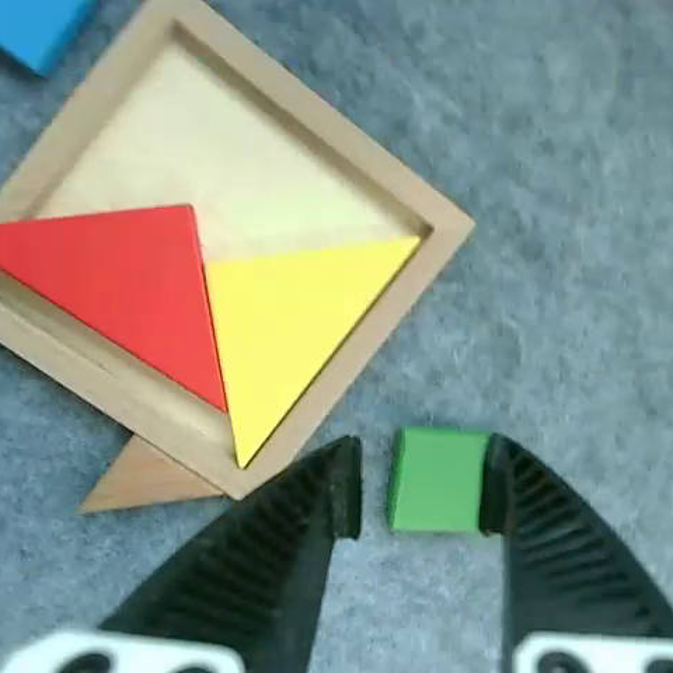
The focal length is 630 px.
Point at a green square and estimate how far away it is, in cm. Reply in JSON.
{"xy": [439, 484], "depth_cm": 21.3}
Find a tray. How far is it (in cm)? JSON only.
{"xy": [447, 223], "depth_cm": 20.4}
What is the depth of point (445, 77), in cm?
20.7
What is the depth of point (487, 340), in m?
0.218
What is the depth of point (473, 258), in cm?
21.5
